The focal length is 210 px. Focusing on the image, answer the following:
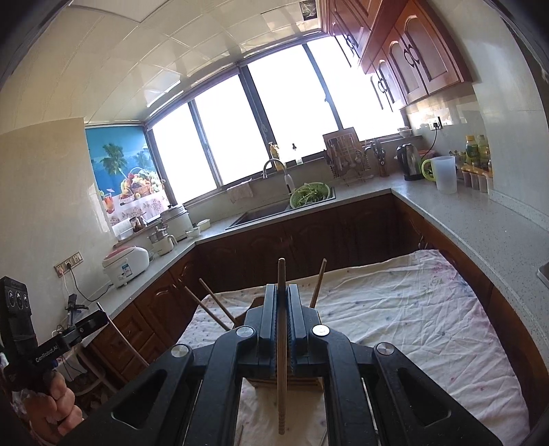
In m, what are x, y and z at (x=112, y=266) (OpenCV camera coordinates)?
(-1.045, 0.194, 1.009)

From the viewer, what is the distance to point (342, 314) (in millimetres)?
453

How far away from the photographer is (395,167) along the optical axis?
1371 millimetres

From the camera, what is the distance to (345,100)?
1.550 meters

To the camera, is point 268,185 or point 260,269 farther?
point 268,185

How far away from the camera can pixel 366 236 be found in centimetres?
123.6

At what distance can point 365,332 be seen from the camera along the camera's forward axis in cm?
37.5

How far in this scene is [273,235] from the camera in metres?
1.369

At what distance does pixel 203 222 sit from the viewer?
1819 mm

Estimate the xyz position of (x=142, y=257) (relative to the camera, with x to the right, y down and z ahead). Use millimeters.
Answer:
(-914, 147, 1205)

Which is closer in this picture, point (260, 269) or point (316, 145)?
point (260, 269)

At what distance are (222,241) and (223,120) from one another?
1273mm

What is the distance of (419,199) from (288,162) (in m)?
1.228

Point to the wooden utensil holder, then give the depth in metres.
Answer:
(304, 384), 0.286 metres

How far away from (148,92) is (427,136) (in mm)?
2531

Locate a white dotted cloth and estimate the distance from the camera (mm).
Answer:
[412,309], 371 mm

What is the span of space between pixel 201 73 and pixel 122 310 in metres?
2.163

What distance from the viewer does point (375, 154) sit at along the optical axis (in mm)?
1369

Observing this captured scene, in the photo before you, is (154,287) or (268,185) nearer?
(154,287)
